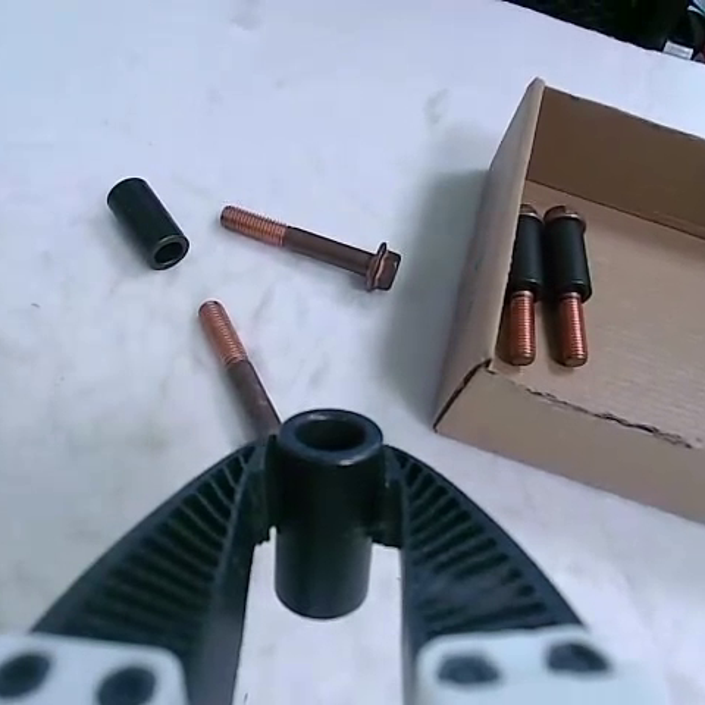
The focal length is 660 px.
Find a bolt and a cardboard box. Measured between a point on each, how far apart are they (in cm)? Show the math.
Bolt: pixel (376, 265), depth ≈ 26.1 cm
Cardboard box: pixel (680, 419), depth ≈ 26.7 cm
Gap in the image plane ≈ 13.7 cm
Depth gap = 26.7 - 26.1 = 0.6 cm
Distance = sqrt(gap in the image plane^2 + depth gap^2) = sqrt(13.7^2 + 0.6^2) = 13.7 cm
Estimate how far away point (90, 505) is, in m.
0.206
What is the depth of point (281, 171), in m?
0.296
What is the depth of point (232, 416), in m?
0.231
